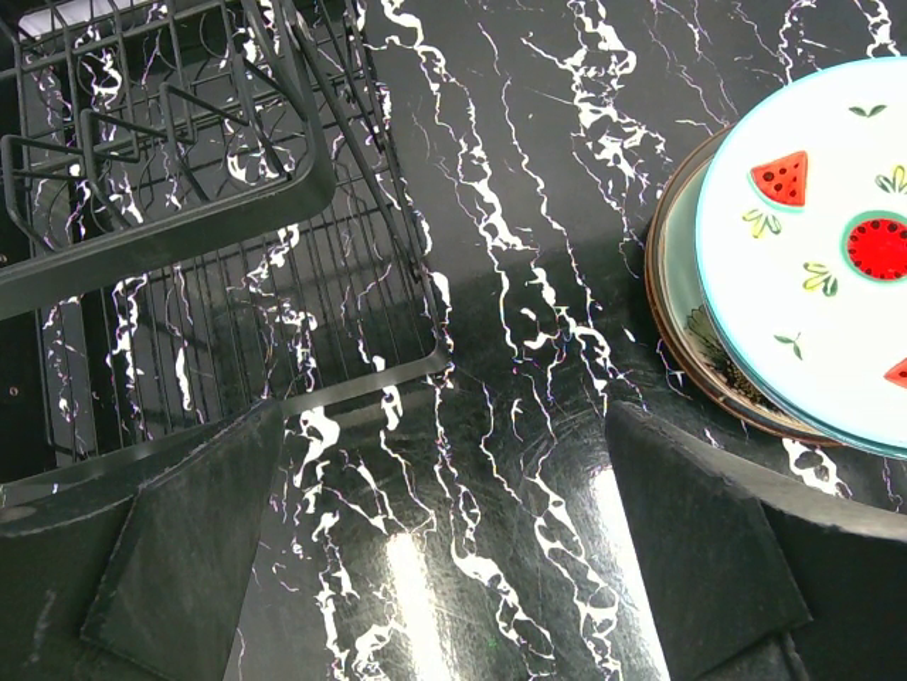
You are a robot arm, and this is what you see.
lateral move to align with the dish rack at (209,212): 6.3cm to the left
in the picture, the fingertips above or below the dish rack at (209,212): below
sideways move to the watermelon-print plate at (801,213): 18.8cm to the right
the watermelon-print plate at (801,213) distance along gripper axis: 16.5cm
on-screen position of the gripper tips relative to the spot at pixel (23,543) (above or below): above
